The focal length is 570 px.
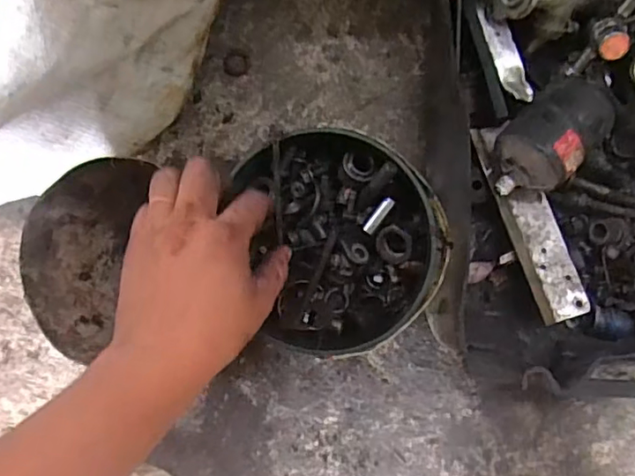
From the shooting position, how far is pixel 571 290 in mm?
553

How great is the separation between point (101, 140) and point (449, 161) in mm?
349

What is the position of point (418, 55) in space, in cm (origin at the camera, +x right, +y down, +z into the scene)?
(10.9, -19.8, 61.2)

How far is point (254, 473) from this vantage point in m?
0.643

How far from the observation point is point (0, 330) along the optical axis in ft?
2.239

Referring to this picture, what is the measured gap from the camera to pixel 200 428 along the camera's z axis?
25.64 inches

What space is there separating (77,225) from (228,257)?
254 millimetres

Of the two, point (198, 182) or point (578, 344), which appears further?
point (578, 344)

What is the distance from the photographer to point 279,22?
25.26 inches

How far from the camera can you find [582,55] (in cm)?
55.5

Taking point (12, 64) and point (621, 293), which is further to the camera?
point (621, 293)

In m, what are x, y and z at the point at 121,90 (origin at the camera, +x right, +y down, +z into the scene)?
(-0.186, -0.140, 0.541)

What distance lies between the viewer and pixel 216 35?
0.638 metres

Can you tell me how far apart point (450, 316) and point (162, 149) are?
0.374 m

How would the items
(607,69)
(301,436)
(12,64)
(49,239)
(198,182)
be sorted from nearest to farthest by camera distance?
(198,182) < (12,64) < (49,239) < (607,69) < (301,436)

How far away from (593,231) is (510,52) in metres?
0.197

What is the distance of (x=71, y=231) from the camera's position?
1.771 feet

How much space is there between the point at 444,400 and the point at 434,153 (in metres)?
0.266

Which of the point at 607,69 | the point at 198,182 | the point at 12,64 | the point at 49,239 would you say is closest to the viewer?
the point at 198,182

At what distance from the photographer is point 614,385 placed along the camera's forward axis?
1.905 feet

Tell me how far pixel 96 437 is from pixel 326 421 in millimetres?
375

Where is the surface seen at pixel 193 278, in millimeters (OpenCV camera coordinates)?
(-76, 25, 351)
